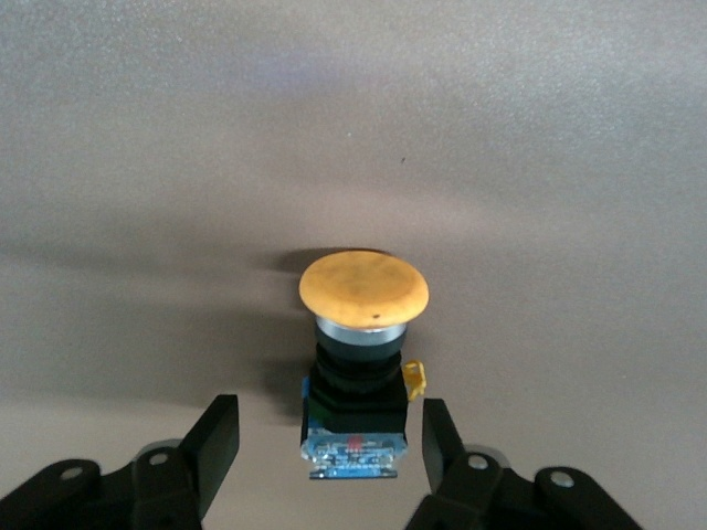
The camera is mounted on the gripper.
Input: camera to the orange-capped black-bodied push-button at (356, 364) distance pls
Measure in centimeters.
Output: About 13 cm from the camera.
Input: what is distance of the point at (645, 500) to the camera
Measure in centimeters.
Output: It's roughly 21 cm from the lens.
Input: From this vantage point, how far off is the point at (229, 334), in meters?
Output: The camera is 0.15 m from the point at (229, 334).
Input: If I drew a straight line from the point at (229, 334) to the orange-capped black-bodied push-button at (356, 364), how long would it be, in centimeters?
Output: Around 5 cm.
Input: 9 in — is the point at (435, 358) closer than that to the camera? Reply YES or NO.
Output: YES
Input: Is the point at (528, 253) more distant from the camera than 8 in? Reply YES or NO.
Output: NO
